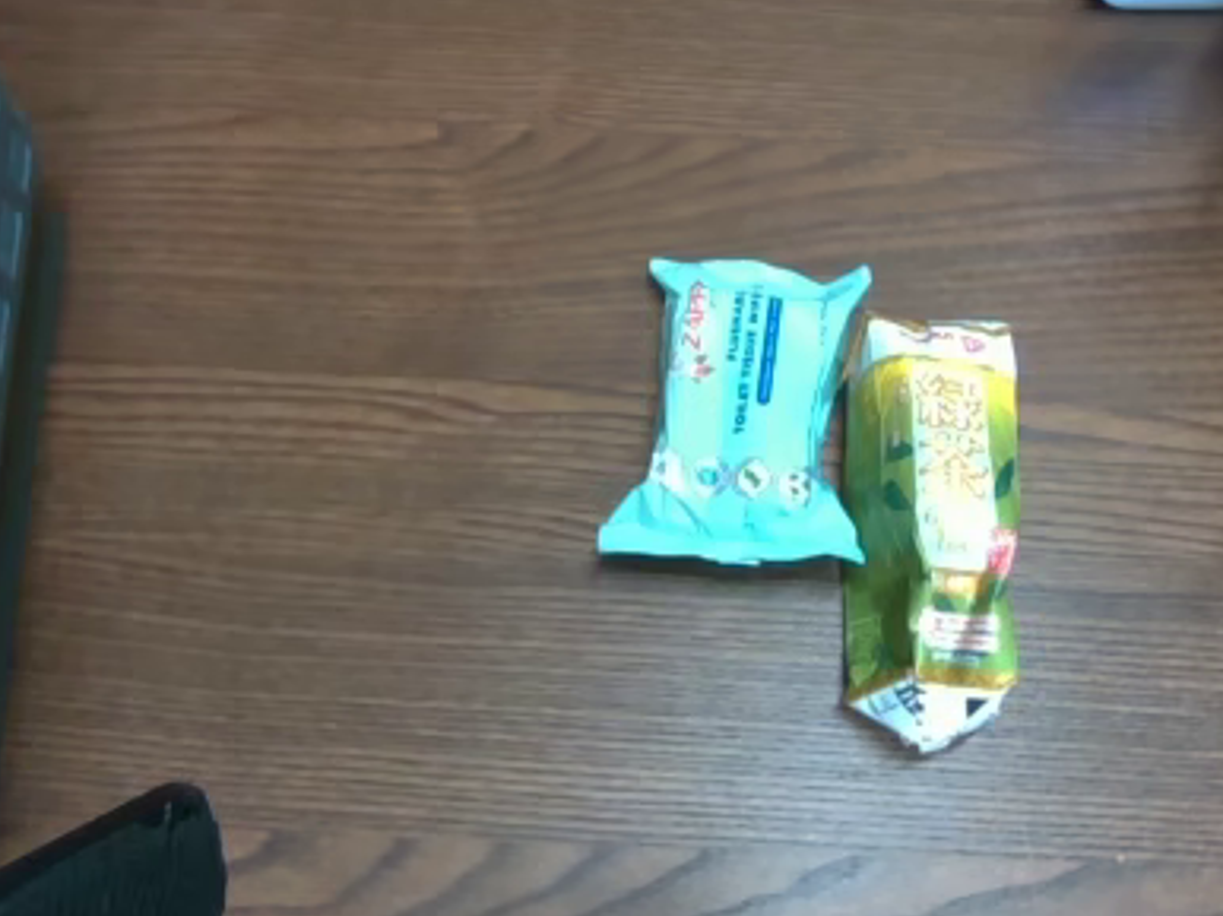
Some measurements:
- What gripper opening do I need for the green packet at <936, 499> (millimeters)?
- ~51 mm
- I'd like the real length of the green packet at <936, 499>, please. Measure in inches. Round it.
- ~6 in
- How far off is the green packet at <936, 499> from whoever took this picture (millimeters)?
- ~319 mm
